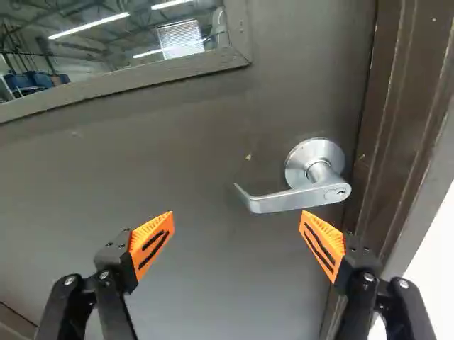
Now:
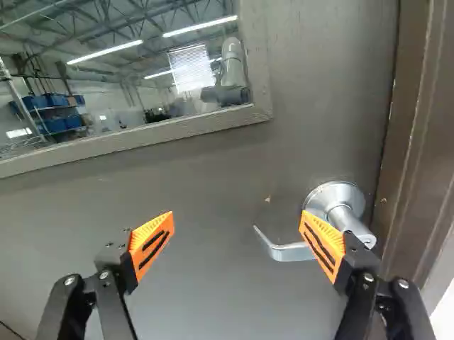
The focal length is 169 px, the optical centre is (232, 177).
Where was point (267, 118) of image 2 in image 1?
[246, 62]
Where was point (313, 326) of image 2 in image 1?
[294, 288]
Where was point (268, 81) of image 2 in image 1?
[246, 19]
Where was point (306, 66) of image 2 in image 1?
[286, 4]
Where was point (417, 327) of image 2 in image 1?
on the gripper
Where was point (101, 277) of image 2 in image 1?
on the gripper
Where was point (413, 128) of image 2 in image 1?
[392, 73]
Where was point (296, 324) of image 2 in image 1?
[278, 287]
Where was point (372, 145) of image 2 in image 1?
[352, 98]
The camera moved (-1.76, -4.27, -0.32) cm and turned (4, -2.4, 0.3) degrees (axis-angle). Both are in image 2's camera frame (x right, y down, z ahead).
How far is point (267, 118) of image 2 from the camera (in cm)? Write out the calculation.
Same point in image 1: (246, 62)
Lens distortion: small
Without the rotation = (246, 62) rotated by (-4, 2.4, -0.3) degrees = (252, 78)
Disparity in y = 78 - 118 = -40 px
Pixels from centre = 78 - 177 = -99 px
Depth = (focal length * move down - pixels from centre * move ahead) / disparity = (169 * (-4.27) - (-99) * (-0.32)) / (-40) = (-721.63 - 31.68) / (-40) = -753.31 / (-40) = 18.8 cm
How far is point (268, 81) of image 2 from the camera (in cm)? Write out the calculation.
Same point in image 1: (246, 19)
Lens distortion: small
Without the rotation = (246, 19) rotated by (-4, 2.4, -0.3) degrees = (251, 39)
Disparity in y = 39 - 81 = -42 px
Pixels from centre = 39 - 177 = -138 px
Depth = (focal length * move down - pixels from centre * move ahead) / disparity = (169 * (-4.27) - (-138) * (-0.32)) / (-42) = (-721.63 - 44.16) / (-42) = -765.79 / (-42) = 18.2 cm
